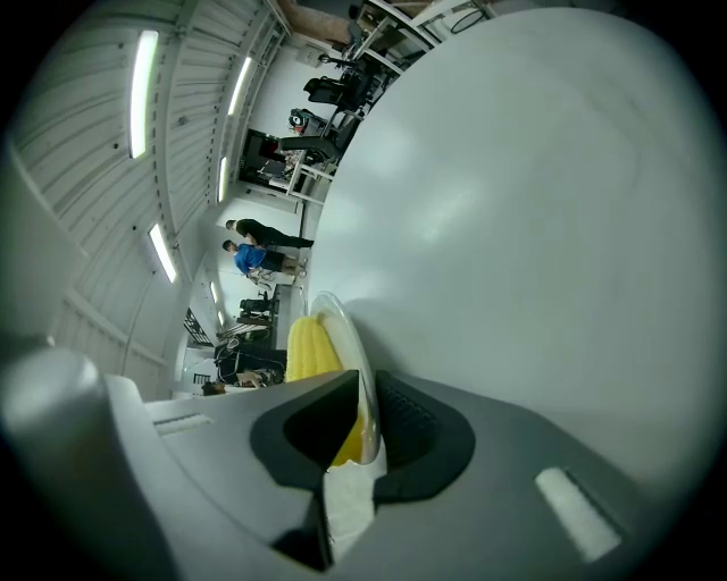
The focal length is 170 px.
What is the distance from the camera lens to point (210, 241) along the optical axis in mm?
3414

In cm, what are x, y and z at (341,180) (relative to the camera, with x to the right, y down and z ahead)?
(-4.1, -17.6, 25.2)

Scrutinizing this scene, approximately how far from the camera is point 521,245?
6.0 cm

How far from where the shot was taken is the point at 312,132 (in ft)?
6.176

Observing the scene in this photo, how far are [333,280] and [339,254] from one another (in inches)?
1.37

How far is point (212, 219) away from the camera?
3.147 metres

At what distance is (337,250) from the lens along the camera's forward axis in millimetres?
223

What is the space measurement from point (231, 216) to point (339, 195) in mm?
4863

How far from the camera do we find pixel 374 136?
18.7 cm

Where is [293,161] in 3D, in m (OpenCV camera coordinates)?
(-1.084, -1.897, 2.111)

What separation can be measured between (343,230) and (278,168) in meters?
3.175

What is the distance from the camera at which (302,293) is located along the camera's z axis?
10.209 ft

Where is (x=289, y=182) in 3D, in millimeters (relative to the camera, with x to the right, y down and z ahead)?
(-1204, -1662, 2300)

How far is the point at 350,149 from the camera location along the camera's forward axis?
0.812ft

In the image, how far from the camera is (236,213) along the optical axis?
3502 mm
